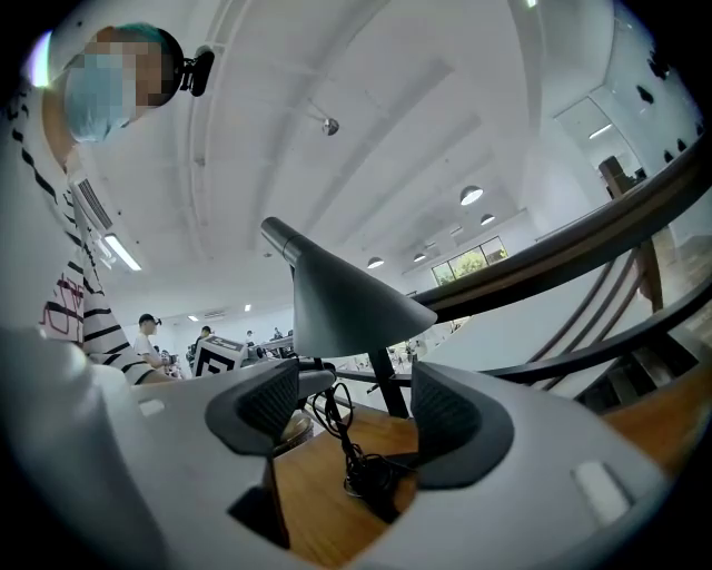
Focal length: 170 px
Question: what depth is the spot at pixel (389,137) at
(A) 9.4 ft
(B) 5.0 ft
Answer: A

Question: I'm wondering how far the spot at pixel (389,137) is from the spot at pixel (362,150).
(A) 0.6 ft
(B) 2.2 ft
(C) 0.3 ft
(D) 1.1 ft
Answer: B

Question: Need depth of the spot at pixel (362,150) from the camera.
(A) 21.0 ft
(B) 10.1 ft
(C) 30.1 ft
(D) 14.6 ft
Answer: B

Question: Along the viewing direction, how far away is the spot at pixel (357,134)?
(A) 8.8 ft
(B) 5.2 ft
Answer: A

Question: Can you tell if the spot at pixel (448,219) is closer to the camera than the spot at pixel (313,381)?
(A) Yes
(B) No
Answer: B

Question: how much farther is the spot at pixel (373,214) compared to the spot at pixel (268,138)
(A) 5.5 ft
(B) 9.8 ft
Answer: B

